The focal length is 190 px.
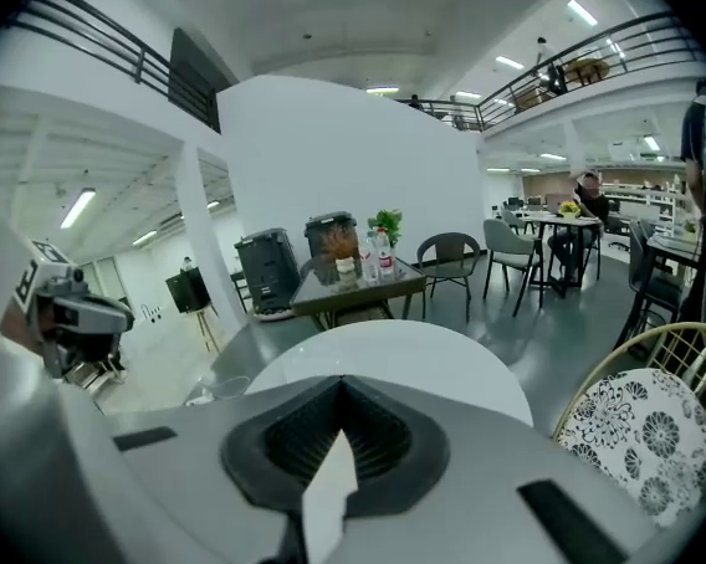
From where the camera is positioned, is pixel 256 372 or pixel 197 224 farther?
pixel 197 224

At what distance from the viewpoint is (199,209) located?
65.51 inches

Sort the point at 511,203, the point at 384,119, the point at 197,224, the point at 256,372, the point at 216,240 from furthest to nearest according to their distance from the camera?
1. the point at 511,203
2. the point at 384,119
3. the point at 216,240
4. the point at 197,224
5. the point at 256,372

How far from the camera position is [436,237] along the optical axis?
5.754 feet

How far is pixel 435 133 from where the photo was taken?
2334 millimetres

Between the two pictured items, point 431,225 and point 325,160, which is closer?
point 325,160

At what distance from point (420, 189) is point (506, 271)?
5.429 ft

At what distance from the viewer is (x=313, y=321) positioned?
0.906 m

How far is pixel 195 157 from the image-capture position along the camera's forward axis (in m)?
1.563

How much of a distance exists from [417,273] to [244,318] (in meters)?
2.272

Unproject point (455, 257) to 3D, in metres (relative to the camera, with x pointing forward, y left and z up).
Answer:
(1.673, -0.980, 0.234)

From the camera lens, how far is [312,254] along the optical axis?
213.3 centimetres

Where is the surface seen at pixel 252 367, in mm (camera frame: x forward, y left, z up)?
(1411, 860, -735)

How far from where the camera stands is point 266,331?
79.21 inches

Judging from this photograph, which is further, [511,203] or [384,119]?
[511,203]

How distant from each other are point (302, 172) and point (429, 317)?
2.437m

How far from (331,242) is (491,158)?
5.934m

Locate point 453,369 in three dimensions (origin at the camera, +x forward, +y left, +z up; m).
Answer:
(0.300, -0.182, -0.158)

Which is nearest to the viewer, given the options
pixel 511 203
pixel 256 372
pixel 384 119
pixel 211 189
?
pixel 256 372

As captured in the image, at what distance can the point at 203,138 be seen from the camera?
167.7 centimetres

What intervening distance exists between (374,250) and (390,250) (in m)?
0.120

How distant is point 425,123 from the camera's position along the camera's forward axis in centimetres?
228.0

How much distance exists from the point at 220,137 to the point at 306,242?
218.5 centimetres
